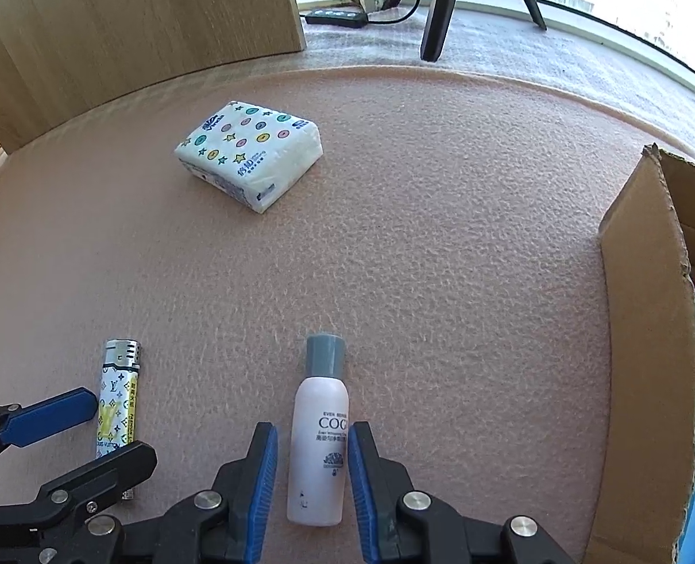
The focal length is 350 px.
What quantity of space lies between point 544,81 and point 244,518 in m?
0.322

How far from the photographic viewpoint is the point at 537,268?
145mm

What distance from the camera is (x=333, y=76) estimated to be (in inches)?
9.11

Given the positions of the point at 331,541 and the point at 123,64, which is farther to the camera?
the point at 123,64

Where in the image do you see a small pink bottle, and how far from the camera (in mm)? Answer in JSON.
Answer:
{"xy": [319, 443], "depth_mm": 110}

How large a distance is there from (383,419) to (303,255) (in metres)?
0.081

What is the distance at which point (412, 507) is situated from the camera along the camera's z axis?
2.72 inches

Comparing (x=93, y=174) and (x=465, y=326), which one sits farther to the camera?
(x=93, y=174)

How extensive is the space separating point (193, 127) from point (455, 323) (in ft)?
0.737

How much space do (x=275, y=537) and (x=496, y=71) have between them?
32.5 centimetres

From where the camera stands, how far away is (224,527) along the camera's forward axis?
0.202 feet

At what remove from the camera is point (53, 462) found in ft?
0.424

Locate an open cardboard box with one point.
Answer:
(649, 346)

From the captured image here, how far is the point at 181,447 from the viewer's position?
0.420 ft

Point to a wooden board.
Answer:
(126,19)

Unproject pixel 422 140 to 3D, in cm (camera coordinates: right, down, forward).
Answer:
(4.3, -8.2, 18.8)

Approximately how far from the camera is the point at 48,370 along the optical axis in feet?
0.509

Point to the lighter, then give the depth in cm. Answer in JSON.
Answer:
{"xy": [118, 397], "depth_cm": 13.5}

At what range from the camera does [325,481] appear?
10.6 centimetres

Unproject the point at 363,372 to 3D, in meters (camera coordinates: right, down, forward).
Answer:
(0.006, 0.035, 0.135)

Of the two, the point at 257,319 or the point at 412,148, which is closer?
the point at 257,319
